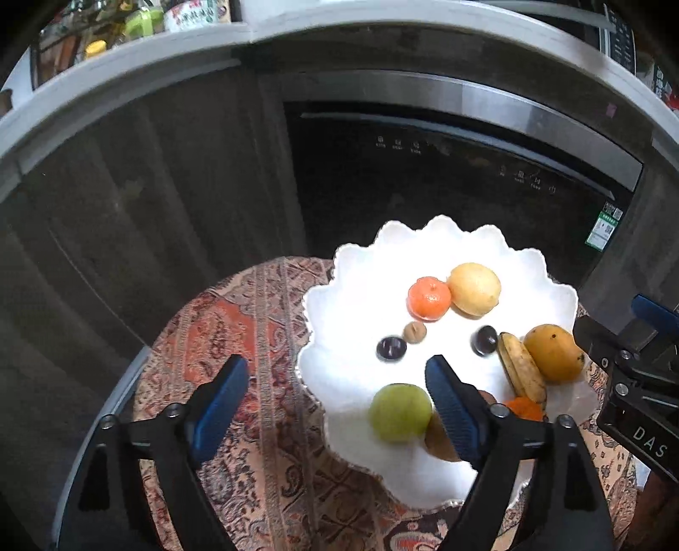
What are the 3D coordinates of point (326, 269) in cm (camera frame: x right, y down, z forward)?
(-1.2, -2.3, 33.5)

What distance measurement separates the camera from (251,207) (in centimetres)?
47.0

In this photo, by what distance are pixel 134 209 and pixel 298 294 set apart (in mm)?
249

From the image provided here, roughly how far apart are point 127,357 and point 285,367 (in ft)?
0.904

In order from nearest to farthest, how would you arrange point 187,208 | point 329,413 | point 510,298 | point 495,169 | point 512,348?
point 329,413, point 512,348, point 510,298, point 495,169, point 187,208

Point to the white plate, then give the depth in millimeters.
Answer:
[364, 271], 262 millimeters

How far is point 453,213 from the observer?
0.390 meters

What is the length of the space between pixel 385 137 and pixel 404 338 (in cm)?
29.6

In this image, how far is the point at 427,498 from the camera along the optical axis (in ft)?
0.397

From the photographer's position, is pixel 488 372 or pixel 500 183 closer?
pixel 488 372

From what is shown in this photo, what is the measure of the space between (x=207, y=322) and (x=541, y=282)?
39.7 cm

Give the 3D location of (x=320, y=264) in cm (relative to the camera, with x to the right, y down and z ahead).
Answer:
(-2.0, -3.0, 34.1)

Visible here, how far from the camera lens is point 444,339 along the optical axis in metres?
0.253

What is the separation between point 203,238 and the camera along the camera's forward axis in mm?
387

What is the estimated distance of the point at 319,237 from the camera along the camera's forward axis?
58.9 cm

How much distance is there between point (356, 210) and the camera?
0.485 m

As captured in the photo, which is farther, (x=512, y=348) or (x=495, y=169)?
(x=495, y=169)

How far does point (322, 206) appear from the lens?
1.679ft
